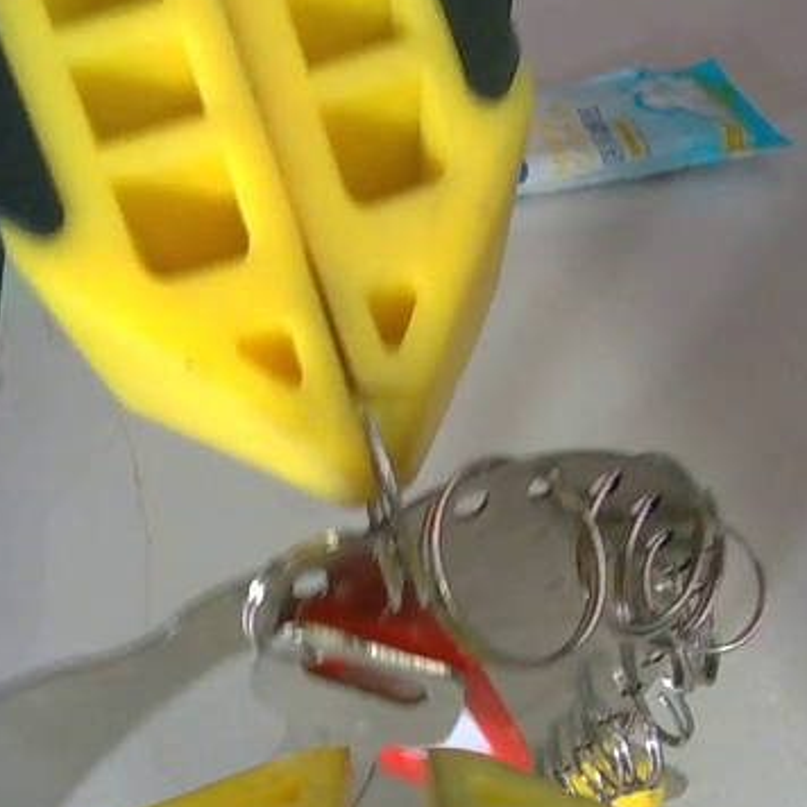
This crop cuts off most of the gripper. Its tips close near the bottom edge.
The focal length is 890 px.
The axial distance from the jaws to the blue packet is 37 cm.
The gripper is lined up with the blue packet once it moves 11 cm right and 3 cm up.
